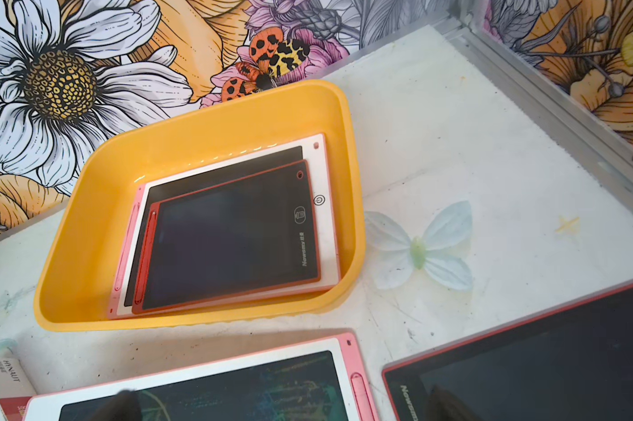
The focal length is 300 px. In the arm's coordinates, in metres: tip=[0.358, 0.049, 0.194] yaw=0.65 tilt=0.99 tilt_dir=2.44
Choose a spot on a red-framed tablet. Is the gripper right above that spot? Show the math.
Red-framed tablet: at (230, 238)
Where the gripper would land: (356, 405)
Offset right in the picture ≈ -0.127 m
Offset up in the picture ≈ 0.160 m
Picture right, in the arm's axes = (cos(yaw), sin(yaw)) = (cos(0.65), sin(0.65)) = (0.796, 0.605)
Picture up, in the arm's axes = (-sin(yaw), cos(yaw)) = (-0.605, 0.796)
Move = offset right × picture right + offset up × picture up = -0.127 × (0.796, 0.605) + 0.160 × (-0.605, 0.796) = (-0.198, 0.051) m
Goal = tip + move = (0.358, 0.049) + (-0.198, 0.051) = (0.160, 0.100) m
Distance to move = √((-0.198)² + 0.051²) = 0.204 m
Lined up (within 0.02 m)? 0.204 ≥ 0.02, so no
